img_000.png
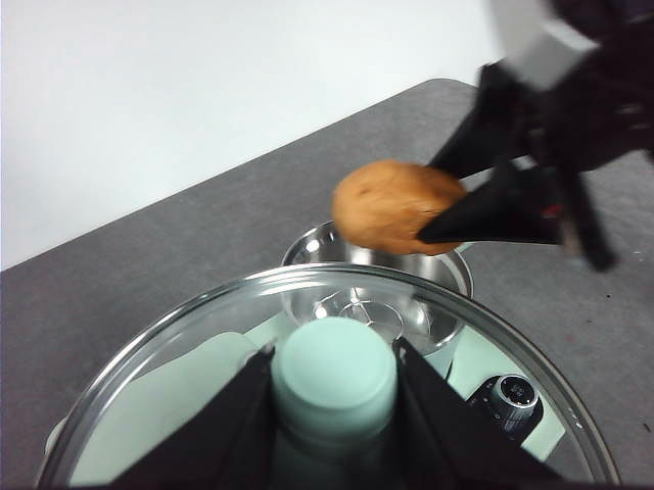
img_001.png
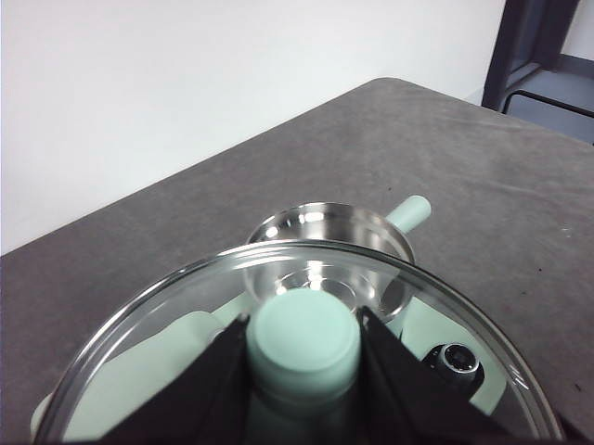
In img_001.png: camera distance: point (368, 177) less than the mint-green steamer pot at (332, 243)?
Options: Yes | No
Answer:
No
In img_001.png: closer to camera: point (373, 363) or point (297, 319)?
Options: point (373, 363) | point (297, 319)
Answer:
point (373, 363)
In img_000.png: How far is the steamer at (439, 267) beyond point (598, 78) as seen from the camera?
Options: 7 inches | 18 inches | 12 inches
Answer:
7 inches
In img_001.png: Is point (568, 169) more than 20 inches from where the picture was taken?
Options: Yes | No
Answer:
Yes
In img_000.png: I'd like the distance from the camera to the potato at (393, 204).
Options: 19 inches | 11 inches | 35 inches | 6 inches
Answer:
11 inches
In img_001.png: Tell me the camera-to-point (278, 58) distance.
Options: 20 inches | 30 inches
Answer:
30 inches
